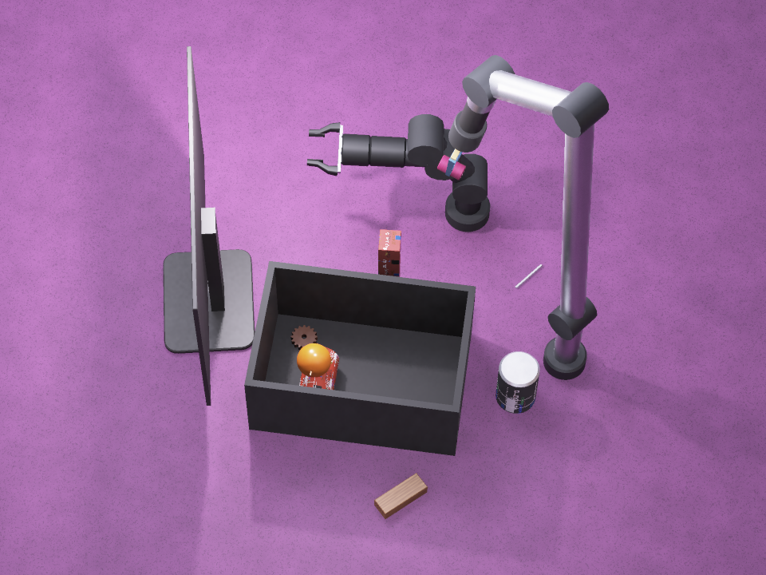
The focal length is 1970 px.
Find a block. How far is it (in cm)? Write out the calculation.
Pixel: (400, 496)
Edges: (378, 510), (423, 481)
Size in pixels = √((423 - 378)² + (510 - 481)²) = 54 px
Physical size ≈ 9.6 cm
Distance from the camera = focal length × physical size / size in pixels = 1970 × 9.6 / 54 = 350.2 cm
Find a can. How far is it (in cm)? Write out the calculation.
Pixel: (517, 382)
Edges: (497, 380), (537, 385)
Size in pixels = √((537 - 497)² + (385 - 380)²) = 40 px
Physical size ≈ 7.3 cm
Distance from the camera = focal length × physical size / size in pixels = 1970 × 7.3 / 40 = 359.5 cm
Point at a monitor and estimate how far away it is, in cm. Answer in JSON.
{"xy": [210, 272], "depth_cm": 360.1}
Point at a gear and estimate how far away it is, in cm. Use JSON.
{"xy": [303, 333], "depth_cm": 369.2}
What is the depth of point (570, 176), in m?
3.176
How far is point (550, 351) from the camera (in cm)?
365.1
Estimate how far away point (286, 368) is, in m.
3.664
